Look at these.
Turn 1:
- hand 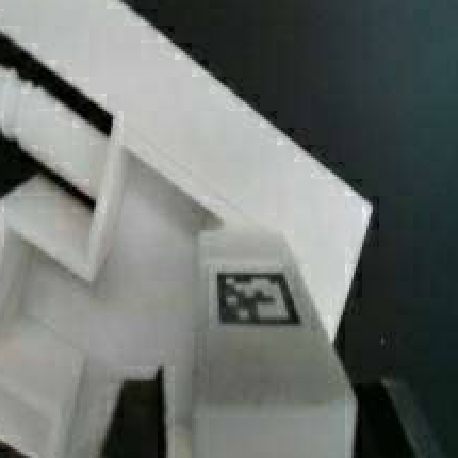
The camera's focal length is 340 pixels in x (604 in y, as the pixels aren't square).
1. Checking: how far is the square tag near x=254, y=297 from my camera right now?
9.1 cm.
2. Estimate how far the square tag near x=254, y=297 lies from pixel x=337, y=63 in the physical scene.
8.3 cm.
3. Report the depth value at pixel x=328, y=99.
14.6 cm.
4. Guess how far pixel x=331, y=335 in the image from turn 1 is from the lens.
12.8 cm.
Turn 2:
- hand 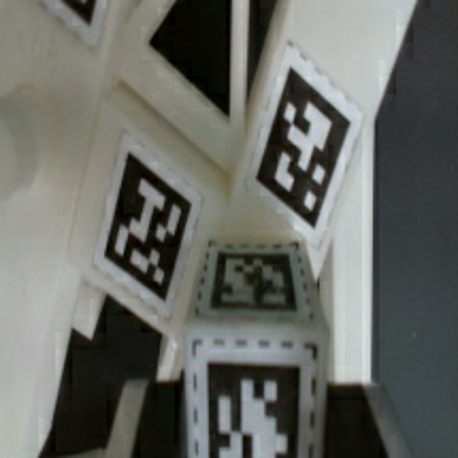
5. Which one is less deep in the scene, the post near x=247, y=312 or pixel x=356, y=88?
The post near x=247, y=312.
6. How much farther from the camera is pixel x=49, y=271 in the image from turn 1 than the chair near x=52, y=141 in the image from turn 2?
5.3 cm.
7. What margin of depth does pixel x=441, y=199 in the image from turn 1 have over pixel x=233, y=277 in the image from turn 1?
5.8 cm.
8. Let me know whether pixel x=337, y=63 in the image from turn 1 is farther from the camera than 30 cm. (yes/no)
No.
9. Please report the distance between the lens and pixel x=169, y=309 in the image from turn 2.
10.8 cm.
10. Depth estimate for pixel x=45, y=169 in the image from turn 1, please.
14.6 cm.
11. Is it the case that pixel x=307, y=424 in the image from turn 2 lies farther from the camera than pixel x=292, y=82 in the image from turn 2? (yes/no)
No.
